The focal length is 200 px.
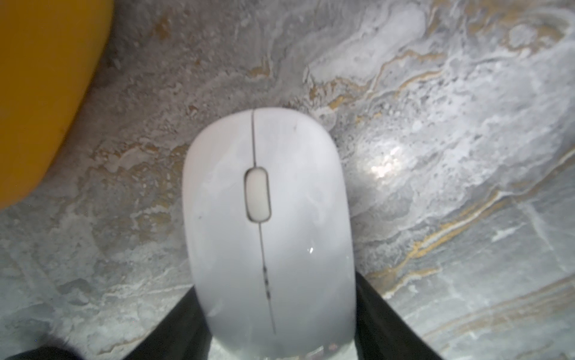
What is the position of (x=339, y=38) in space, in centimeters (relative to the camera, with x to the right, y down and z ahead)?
(1.8, -4.1, 6.6)

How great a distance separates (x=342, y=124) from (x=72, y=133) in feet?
0.38

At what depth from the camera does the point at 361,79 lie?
0.07m

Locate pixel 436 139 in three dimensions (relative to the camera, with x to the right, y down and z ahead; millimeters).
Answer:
(54, -11, 71)

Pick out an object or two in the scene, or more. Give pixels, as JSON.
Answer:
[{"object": "loose white mouse", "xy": [267, 217]}, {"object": "pale scroll wheel", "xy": [257, 193]}]

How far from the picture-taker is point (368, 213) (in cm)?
8.3

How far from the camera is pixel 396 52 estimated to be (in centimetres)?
6.5

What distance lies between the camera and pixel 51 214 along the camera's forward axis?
10.4 cm

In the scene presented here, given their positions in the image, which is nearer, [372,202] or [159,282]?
[372,202]

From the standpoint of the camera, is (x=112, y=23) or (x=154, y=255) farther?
(x=154, y=255)

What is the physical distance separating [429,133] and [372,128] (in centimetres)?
2.0

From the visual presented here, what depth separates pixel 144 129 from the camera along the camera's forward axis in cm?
8.3

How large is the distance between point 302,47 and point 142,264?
124 mm

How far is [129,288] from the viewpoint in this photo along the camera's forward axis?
4.46 inches

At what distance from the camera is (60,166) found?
94mm

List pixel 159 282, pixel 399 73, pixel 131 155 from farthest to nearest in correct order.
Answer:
pixel 159 282, pixel 131 155, pixel 399 73

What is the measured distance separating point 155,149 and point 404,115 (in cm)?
9.9

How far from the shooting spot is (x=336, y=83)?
7.0 centimetres
